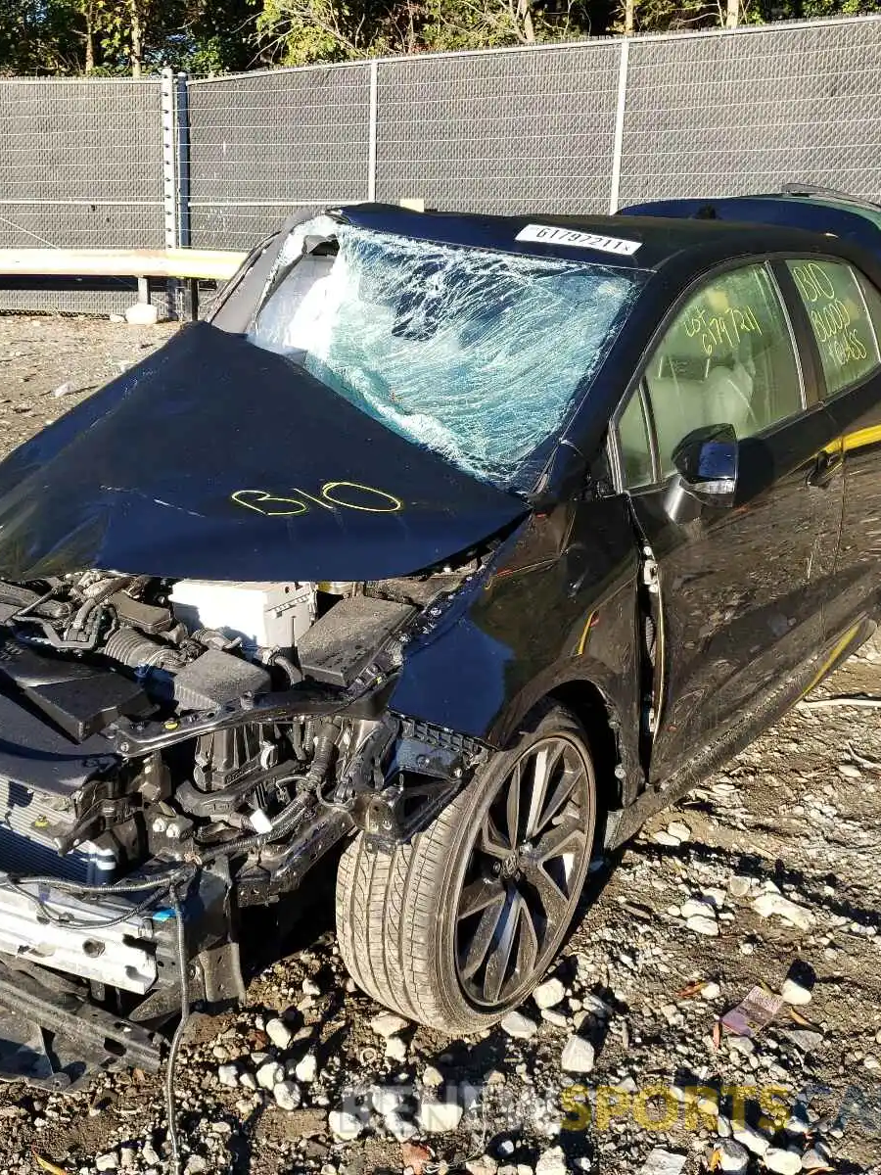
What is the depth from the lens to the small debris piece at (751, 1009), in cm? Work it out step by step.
Opposite edges: (725, 1033), (771, 991)
True size parallel to the image plane ≈ 16.6 cm
Apparent size = √((771 - 725)² + (1033 - 991)²) = 62 px
Focal length ≈ 1220 px
Distance = focal length × true size / apparent size = 1220 × 16.6 / 62 = 326.6 cm
